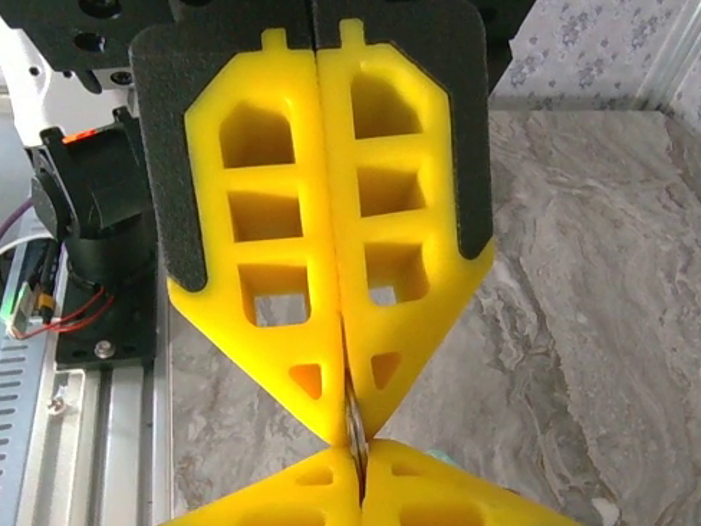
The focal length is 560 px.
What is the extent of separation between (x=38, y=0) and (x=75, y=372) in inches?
14.94

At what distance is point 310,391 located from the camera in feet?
0.290

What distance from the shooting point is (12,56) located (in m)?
0.346

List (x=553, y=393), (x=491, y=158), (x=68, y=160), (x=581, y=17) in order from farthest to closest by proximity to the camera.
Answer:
(x=581, y=17)
(x=491, y=158)
(x=553, y=393)
(x=68, y=160)

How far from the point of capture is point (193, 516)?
0.070 meters

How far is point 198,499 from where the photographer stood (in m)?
0.361

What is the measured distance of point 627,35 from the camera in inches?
31.36

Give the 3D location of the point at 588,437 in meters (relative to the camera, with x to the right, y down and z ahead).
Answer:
(0.184, 0.135, 0.429)

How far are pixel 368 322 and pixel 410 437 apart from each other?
1.140 ft

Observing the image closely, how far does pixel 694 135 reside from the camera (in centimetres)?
81.8

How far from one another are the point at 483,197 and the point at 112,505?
1.165ft

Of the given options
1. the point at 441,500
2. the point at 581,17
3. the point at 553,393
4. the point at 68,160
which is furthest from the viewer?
the point at 581,17

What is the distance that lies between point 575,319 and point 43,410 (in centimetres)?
44.2

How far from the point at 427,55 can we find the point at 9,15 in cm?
6.9

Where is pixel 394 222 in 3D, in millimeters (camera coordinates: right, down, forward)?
(7, -6, 86)

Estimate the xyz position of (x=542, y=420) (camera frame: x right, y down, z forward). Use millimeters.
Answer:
(149, 123, 435)

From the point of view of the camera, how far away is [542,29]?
76.1 centimetres

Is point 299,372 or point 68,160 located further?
point 68,160

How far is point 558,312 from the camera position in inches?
20.34

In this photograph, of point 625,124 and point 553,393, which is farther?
point 625,124

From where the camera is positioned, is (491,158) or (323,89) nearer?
(323,89)

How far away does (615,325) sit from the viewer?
0.514 metres

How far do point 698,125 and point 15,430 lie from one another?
0.914m
